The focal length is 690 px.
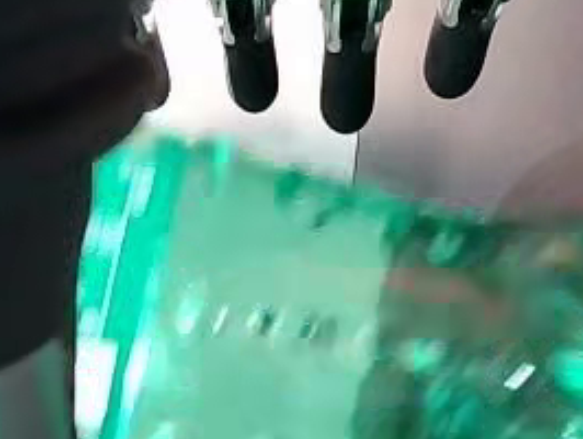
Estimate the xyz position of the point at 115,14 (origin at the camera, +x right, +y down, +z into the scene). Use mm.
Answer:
(-15, -17, 58)

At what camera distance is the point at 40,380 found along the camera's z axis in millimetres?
72

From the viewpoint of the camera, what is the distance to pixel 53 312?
69 millimetres

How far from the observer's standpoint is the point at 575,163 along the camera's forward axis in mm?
200

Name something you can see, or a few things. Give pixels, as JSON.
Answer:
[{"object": "bottle", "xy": [450, 343]}]

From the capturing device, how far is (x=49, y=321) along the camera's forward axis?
0.226 feet

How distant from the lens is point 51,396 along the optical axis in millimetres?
75

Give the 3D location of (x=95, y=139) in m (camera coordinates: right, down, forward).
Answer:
(-0.017, -0.007, 0.060)

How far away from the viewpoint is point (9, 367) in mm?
68

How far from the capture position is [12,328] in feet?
0.215

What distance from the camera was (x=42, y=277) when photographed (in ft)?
0.214
